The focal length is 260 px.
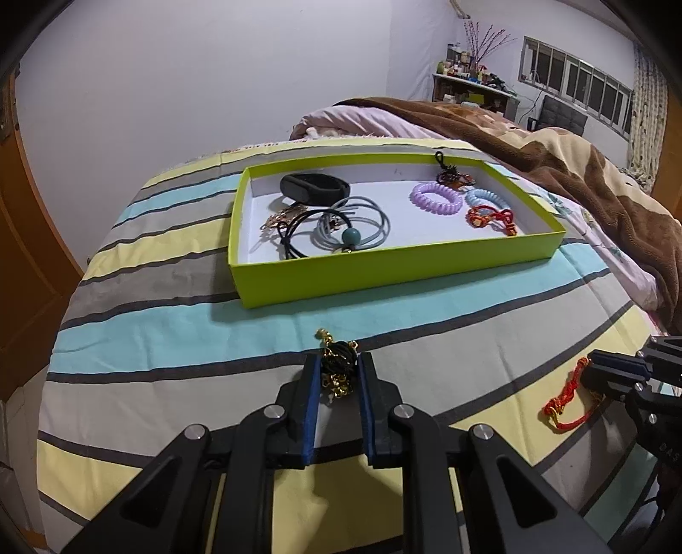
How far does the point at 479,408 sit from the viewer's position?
11.2 centimetres

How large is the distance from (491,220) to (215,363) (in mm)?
263

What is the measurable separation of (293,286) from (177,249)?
0.124m

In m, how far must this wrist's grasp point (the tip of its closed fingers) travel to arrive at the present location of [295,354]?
0.022

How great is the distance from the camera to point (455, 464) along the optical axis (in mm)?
64

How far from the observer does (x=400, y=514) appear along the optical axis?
0.264 feet

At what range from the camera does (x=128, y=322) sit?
140 millimetres

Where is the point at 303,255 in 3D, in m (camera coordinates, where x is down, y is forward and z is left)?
(-0.024, 0.170, 0.022)

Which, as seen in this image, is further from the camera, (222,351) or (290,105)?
(290,105)

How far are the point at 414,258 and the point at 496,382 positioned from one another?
0.284 ft

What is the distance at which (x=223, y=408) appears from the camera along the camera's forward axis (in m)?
0.112

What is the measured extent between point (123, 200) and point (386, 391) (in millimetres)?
1273

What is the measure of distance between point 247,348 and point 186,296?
6.4 centimetres

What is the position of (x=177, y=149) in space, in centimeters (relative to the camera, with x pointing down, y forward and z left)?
(-62.9, 86.6, 69.8)

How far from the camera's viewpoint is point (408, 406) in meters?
0.078

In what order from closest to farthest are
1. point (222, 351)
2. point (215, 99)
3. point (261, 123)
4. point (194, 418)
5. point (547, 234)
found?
point (194, 418), point (222, 351), point (547, 234), point (215, 99), point (261, 123)

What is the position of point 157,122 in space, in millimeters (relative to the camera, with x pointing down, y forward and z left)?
(-704, 717, 743)

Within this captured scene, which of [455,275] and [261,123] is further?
[261,123]

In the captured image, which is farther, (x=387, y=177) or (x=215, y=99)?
(x=215, y=99)

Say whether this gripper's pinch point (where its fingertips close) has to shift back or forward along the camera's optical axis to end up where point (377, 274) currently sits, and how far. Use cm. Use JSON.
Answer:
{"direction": "forward", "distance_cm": 2.1}

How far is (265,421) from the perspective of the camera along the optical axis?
7.4cm

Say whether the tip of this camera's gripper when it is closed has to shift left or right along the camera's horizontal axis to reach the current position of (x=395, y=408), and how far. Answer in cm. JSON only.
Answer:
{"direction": "right", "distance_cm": 1.9}

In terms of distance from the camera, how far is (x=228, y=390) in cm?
11.9

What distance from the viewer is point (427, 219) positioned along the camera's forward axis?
214mm

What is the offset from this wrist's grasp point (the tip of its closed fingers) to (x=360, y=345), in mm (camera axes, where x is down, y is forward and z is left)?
(-7, 7, -13)

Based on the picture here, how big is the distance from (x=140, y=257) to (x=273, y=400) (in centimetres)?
18.1

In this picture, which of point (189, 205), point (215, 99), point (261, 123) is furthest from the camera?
point (261, 123)
